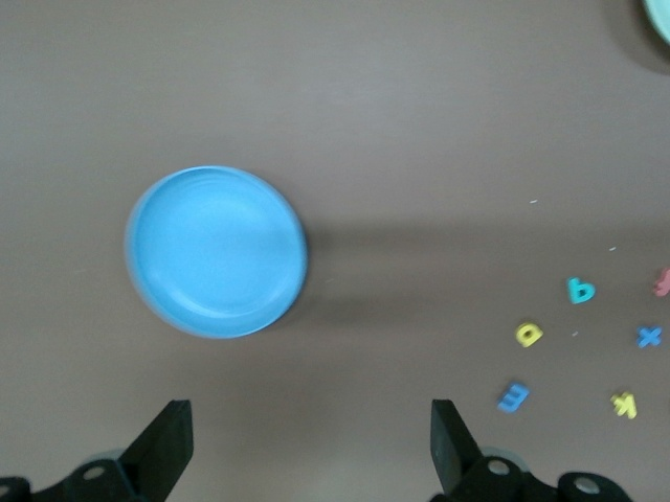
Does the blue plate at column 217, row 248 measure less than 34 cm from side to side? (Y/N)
Y
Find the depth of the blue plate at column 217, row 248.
The depth is 18.5 in.
